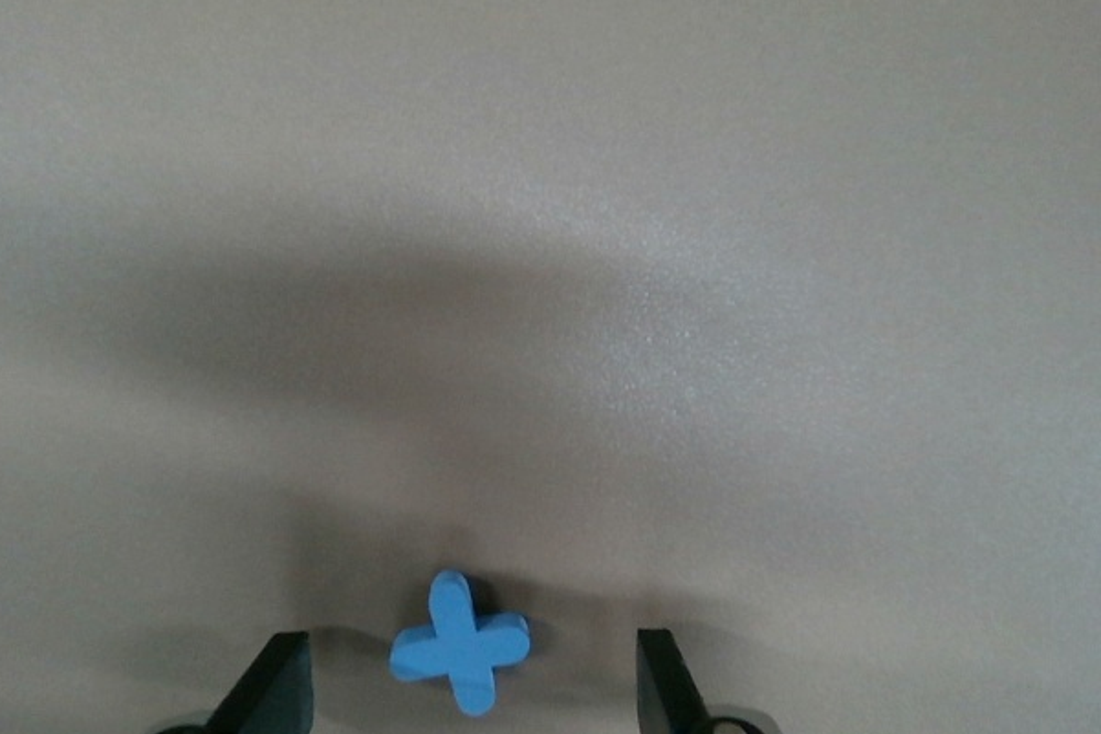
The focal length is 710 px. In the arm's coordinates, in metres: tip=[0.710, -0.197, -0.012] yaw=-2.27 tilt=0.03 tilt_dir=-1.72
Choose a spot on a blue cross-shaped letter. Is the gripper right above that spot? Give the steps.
Blue cross-shaped letter: pixel (460, 647)
Spot straight below the gripper: (472, 656)
Error right in the image ≈ -0.002 m
Error up in the image ≈ 0.010 m
Image right, in the arm's axes = (cos(yaw), sin(yaw)) = (cos(-2.27), sin(-2.27)) = (-0.644, -0.765)
Image up, in the arm's axes = (-sin(yaw), cos(yaw)) = (0.765, -0.644)
Move = error right · image right + error up · image up = -0.002 · (-0.644, -0.765) + 0.010 · (0.765, -0.644) = (0.009, -0.005) m
Goal = tip + move = (0.710, -0.197) + (0.009, -0.005) = (0.719, -0.202) m
Length of the move = √(0.009² + (-0.005)²) = 0.010 m
Lined up (within 0.02 m)? 0.010 < 0.02, so yes
